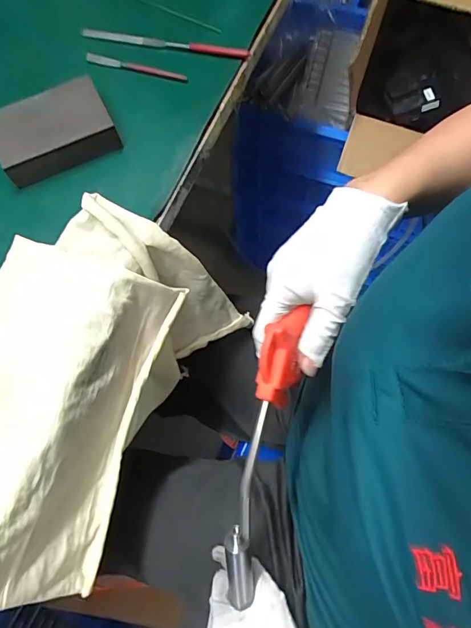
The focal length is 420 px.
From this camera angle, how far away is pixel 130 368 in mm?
347

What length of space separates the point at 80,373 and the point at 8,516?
0.096 meters

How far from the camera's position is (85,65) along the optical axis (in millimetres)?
412

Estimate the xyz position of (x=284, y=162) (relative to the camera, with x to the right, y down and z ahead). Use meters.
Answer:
(0.087, -0.269, 0.751)

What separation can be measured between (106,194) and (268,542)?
0.333m

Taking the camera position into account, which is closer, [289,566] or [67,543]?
[67,543]

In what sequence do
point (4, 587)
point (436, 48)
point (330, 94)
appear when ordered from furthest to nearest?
1. point (330, 94)
2. point (436, 48)
3. point (4, 587)

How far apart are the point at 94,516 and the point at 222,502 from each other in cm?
14.1

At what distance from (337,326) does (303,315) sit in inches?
0.97

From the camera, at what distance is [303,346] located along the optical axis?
0.294 m

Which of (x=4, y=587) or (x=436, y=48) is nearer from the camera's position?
(x=4, y=587)

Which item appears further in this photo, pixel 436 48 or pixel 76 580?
pixel 436 48

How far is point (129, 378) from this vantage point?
347 mm

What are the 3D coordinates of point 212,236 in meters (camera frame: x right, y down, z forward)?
(-0.068, -0.235, 1.282)

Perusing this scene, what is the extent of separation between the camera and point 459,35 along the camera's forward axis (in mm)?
670

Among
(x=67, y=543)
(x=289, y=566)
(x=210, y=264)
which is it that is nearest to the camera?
(x=67, y=543)

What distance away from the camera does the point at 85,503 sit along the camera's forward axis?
323 millimetres

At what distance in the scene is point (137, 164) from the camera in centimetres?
37.2

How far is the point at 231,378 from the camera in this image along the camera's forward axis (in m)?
0.550

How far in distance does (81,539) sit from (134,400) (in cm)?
10.7

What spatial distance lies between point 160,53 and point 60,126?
138 millimetres

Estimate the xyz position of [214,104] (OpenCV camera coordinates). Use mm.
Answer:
(-19, -190, 383)

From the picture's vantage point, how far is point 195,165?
376 mm
